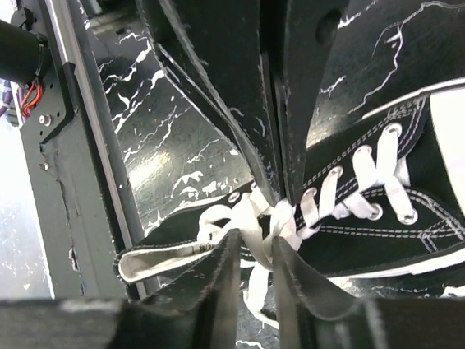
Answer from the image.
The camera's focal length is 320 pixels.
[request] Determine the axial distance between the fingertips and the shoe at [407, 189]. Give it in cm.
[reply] about 2.0 centimeters
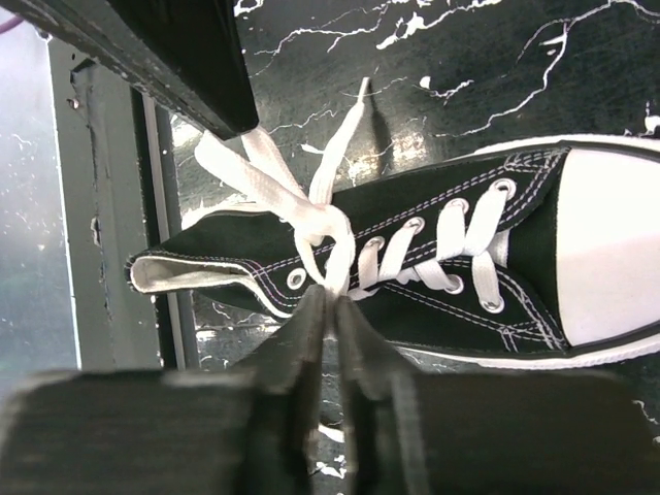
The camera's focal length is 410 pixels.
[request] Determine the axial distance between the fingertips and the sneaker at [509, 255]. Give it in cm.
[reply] about 0.9 centimeters
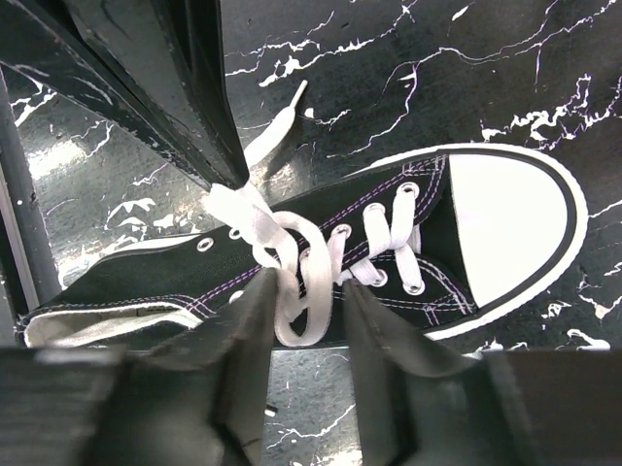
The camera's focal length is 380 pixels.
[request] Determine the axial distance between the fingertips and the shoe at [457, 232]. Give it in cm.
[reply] about 2.3 centimeters
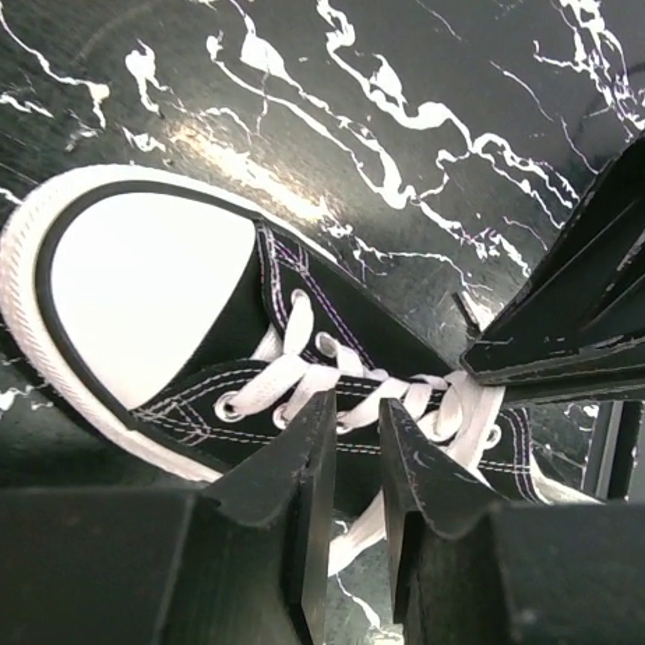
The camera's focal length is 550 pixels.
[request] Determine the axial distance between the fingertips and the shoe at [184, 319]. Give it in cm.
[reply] about 1.8 centimeters
